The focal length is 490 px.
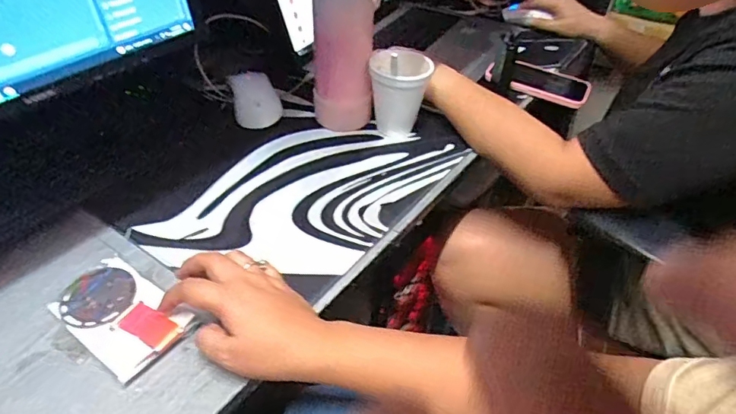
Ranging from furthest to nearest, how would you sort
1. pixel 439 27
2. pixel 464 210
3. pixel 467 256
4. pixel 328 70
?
pixel 439 27
pixel 464 210
pixel 467 256
pixel 328 70

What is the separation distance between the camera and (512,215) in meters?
0.745

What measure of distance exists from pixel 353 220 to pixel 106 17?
1.205 ft

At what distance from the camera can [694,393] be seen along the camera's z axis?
11.93 inches

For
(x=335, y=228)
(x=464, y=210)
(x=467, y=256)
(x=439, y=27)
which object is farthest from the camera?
(x=439, y=27)

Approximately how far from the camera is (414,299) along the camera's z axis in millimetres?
824

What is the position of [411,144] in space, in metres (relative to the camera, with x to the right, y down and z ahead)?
(0.056, -0.081, 0.639)

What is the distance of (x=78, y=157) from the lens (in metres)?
0.547

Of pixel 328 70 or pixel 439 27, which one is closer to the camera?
pixel 328 70

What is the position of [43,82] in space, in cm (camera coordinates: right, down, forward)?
(-35.0, -13.4, 53.3)

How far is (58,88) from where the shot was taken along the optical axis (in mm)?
545

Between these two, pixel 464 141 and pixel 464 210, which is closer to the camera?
pixel 464 141

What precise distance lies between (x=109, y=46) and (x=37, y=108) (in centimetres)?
10.7

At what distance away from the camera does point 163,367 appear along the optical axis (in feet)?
1.284

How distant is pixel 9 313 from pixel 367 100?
0.442 m

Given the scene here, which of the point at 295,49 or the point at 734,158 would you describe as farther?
the point at 295,49

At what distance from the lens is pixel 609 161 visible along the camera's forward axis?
0.543m

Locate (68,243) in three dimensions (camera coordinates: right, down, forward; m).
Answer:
(-0.304, 0.037, 0.503)

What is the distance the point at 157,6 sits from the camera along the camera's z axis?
23.86 inches

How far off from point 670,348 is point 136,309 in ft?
2.376

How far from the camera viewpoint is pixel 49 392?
37.6 centimetres

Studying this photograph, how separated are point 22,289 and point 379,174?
14.75 inches

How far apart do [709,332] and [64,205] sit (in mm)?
844
